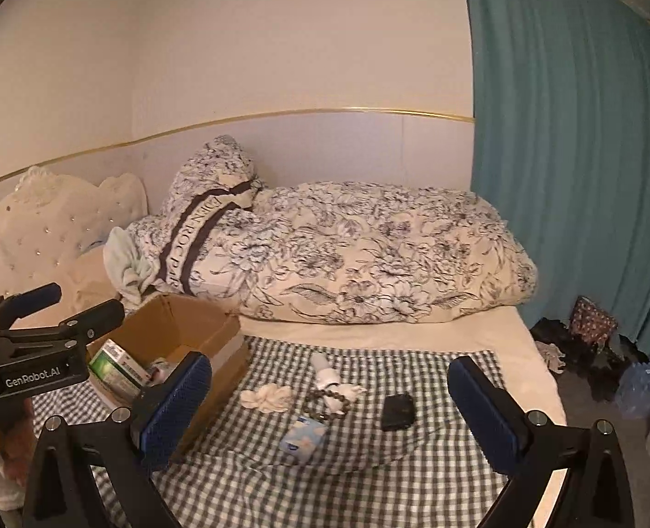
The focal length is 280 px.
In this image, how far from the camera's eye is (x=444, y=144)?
1126mm

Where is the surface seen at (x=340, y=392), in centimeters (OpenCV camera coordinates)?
(2.7, 22.3, 45.7)

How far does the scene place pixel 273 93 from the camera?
4.005ft

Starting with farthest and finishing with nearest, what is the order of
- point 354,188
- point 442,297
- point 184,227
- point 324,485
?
point 354,188, point 184,227, point 442,297, point 324,485

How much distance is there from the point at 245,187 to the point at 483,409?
42.06 inches

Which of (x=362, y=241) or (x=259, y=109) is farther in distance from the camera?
(x=259, y=109)

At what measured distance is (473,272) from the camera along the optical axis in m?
0.681

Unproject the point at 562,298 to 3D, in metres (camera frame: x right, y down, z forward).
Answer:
(1.466, 0.199, 1.296)

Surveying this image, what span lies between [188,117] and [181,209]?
97.2 centimetres

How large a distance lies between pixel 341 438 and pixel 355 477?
0.084 metres

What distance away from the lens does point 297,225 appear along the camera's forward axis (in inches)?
31.30

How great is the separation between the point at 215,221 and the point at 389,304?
0.527 metres

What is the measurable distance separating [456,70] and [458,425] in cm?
133.9

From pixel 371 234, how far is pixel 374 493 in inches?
26.19

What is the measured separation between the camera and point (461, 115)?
104.9 centimetres

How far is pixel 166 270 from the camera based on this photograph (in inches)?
28.60

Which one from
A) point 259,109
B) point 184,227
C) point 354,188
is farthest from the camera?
point 259,109

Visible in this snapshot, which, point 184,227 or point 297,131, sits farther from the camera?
point 297,131

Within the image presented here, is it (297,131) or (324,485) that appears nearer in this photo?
(324,485)

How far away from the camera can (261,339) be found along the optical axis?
650 mm

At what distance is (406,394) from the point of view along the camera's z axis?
1.432 feet

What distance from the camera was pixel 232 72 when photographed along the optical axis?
1.213 metres

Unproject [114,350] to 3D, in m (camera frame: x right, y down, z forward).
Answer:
(-0.371, 0.147, 0.383)
